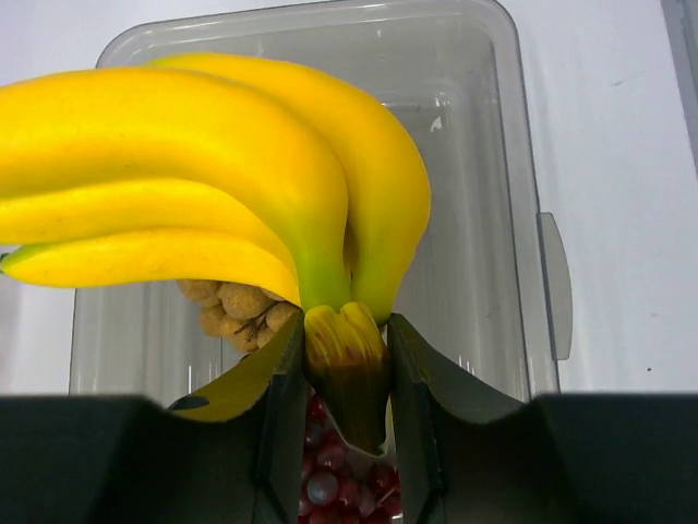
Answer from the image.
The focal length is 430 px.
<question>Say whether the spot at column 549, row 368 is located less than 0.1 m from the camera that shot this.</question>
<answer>No</answer>
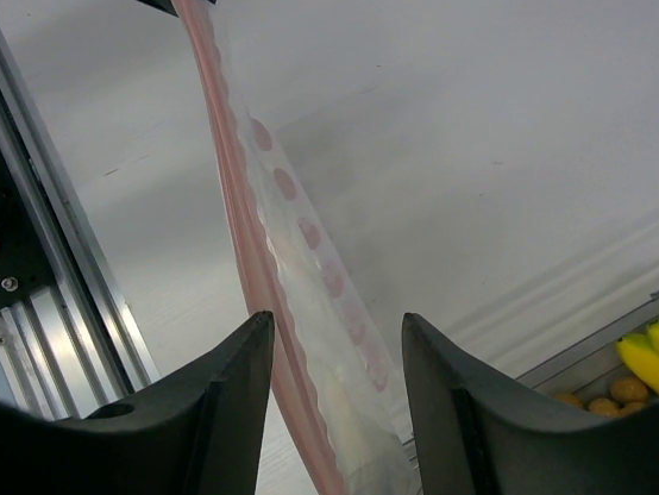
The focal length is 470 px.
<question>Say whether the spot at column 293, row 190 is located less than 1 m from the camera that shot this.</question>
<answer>Yes</answer>
